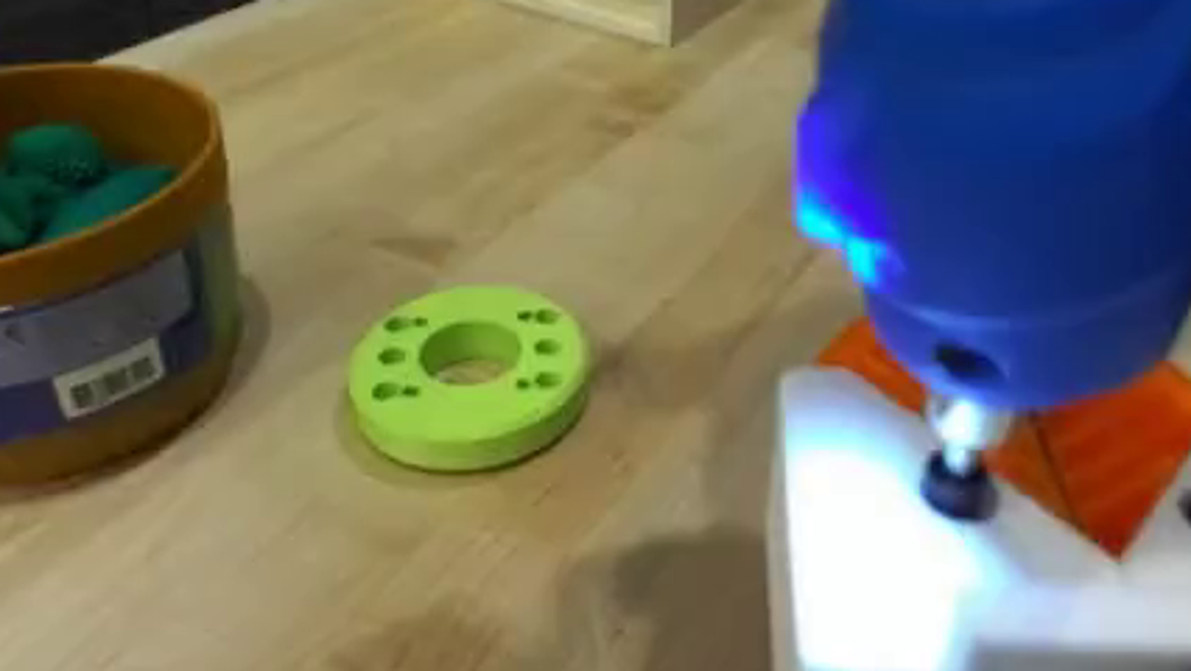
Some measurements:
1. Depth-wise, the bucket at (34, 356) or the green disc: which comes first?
The bucket.
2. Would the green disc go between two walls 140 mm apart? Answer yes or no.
Yes.
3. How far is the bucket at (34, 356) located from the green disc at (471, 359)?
145 mm.
